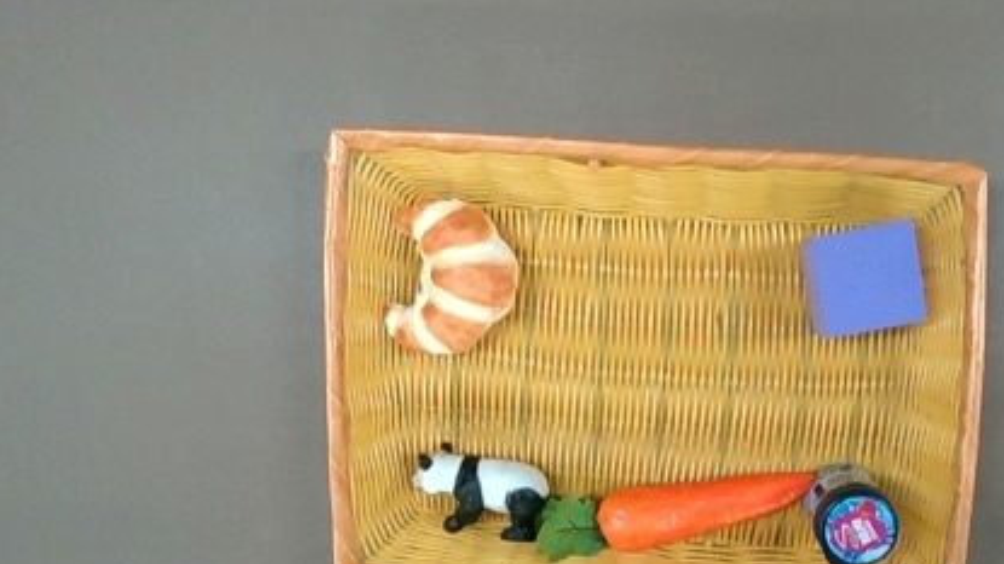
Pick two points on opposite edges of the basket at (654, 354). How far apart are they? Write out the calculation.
Real size ~ 39.8 cm
Edge pixels: (328, 362), (978, 397)
Apparent size = sqrt((978 - 328)**2 + (397 - 362)**2) = 651 px
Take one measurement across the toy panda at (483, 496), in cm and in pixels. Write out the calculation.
Real size ~ 8.7 cm
Edge pixels: (413, 479), (540, 511)
Apparent size = sqrt((540 - 413)**2 + (511 - 479)**2) = 131 px
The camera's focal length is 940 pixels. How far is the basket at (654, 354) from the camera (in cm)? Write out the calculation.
Depth = focal length * real size / apparent size = 940 * 39.8 / 651 = 57.5 cm
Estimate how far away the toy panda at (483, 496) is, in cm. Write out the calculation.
Depth = focal length * real size / apparent size = 940 * 8.7 / 131 = 62.4 cm
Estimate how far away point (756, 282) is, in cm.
61.7
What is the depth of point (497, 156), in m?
0.567
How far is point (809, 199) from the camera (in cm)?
58.1
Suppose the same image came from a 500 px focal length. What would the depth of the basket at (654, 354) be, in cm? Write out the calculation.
Depth = focal length * real size / apparent size = 500 * 39.8 / 651 = 30.6 cm
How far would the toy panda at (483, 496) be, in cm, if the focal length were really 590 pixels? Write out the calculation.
Depth = focal length * real size / apparent size = 590 * 8.7 / 131 = 39.2 cm
